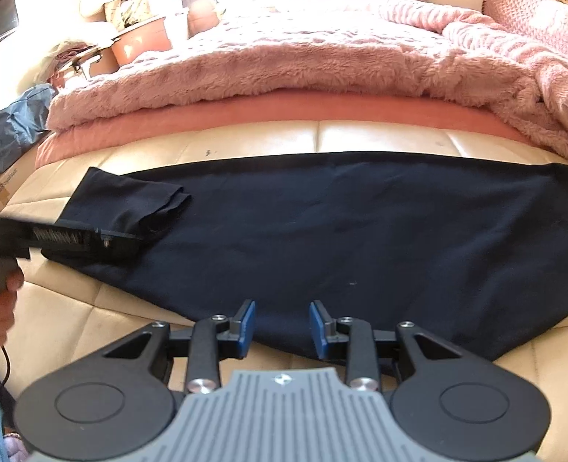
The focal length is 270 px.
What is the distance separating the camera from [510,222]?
207 mm

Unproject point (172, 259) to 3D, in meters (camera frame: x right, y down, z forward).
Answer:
(-0.102, 0.026, 0.238)

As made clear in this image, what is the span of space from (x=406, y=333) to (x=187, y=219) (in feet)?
0.785

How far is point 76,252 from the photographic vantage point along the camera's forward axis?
249 mm

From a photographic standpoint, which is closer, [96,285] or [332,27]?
[96,285]

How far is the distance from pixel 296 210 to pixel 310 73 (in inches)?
11.36

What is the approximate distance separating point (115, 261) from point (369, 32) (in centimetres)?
91.2

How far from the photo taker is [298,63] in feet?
1.330

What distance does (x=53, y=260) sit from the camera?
265 mm

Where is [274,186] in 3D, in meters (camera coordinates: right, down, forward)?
(-0.010, -0.046, 0.282)

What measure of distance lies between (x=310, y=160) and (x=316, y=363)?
21.2cm

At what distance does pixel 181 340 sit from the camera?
84 millimetres

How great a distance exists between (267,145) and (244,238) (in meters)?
0.166

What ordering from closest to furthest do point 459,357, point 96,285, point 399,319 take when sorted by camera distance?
point 459,357 → point 399,319 → point 96,285

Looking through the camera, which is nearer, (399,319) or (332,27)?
(399,319)

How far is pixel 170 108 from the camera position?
19.12 inches

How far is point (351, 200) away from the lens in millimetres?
254

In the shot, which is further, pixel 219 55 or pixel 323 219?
pixel 219 55

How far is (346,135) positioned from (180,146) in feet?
0.829

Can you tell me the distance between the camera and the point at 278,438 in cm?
4.0

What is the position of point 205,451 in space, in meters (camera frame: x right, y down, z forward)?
(-0.014, 0.039, 0.036)

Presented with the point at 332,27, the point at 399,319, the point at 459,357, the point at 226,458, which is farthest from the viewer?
the point at 332,27

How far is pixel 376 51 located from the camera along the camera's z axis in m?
0.379
